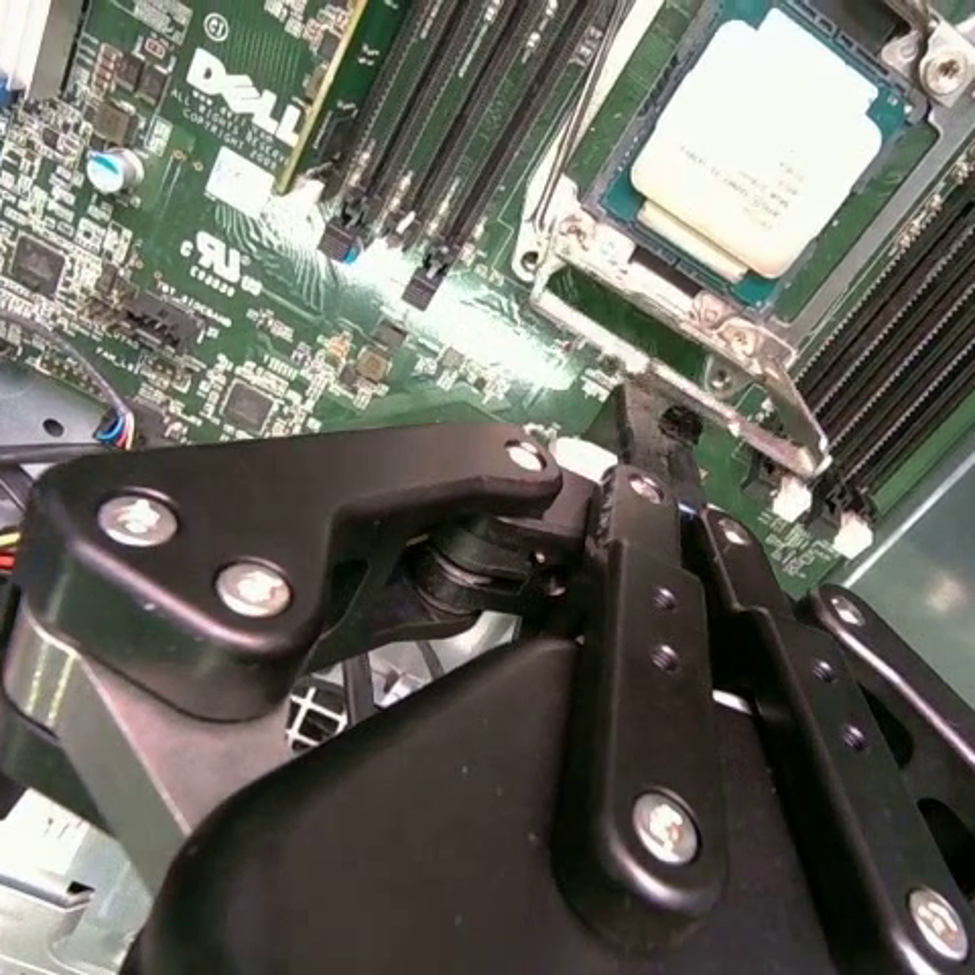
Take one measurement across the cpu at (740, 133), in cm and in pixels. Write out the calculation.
Physical size ≈ 4.4 cm
Endpoints: (676, 88), (840, 205)
Size in the image = √((840 - 676)² + (205 - 88)²) = 201 px
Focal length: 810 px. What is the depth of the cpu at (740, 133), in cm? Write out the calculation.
Depth = focal length × physical size / size in the image = 810 × 4.4 / 201 = 17.7 cm
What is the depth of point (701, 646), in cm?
8.9
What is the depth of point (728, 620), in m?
0.107
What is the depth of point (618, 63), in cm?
16.9
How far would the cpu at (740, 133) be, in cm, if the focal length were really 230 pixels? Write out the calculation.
Depth = focal length × physical size / size in the image = 230 × 4.4 / 201 = 5.0 cm
